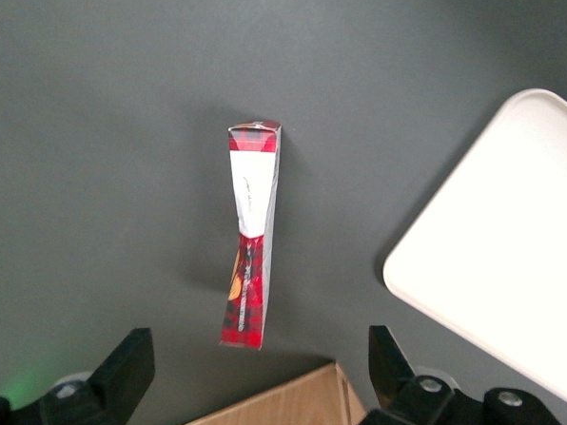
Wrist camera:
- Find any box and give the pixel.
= (251, 246)
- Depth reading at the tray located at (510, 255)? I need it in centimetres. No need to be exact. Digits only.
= 42
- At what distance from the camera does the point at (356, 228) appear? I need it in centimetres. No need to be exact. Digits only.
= 42
